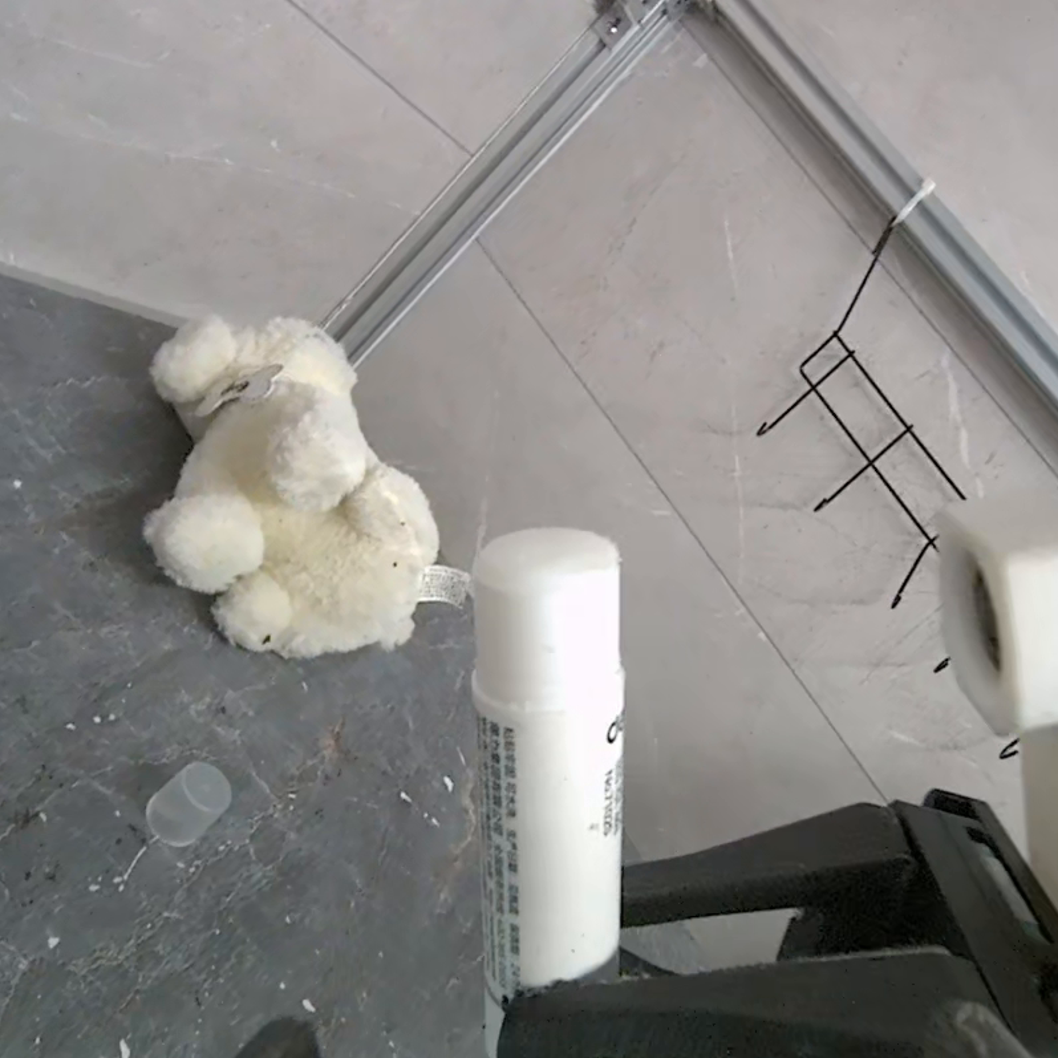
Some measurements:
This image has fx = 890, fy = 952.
**how wide the glue stick is?
[a] 0.011 m
[b] 0.023 m**
[b]

**Depth of the white plush toy from the viewer?
[a] 0.988 m
[b] 0.499 m**
[b]

**The glue stick: how long?
[a] 0.072 m
[b] 0.031 m
[c] 0.111 m
[d] 0.047 m**
[a]

